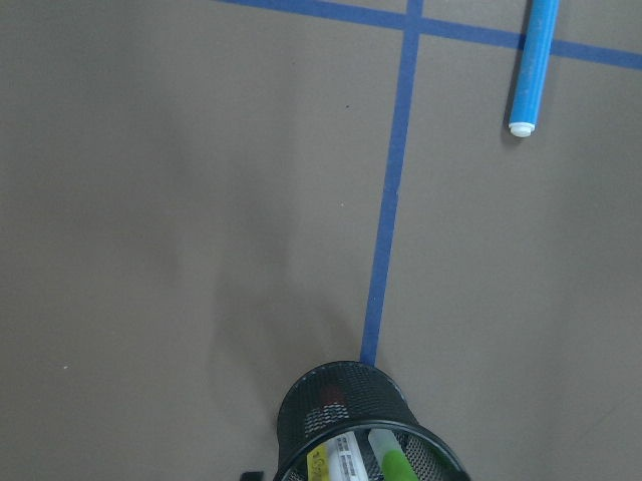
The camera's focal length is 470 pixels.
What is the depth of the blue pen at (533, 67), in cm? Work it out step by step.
Physical span ~ 1.5 cm
Endpoints: (521, 65), (545, 70)
Span in the image = sqrt((545 - 521)**2 + (70 - 65)**2) = 25 px
Distance from the camera = focal length * physical span / span in the image = 470 * 1.5 / 25 = 28.2 cm
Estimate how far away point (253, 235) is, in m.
0.283
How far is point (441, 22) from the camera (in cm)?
28.8
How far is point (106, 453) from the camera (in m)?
0.281
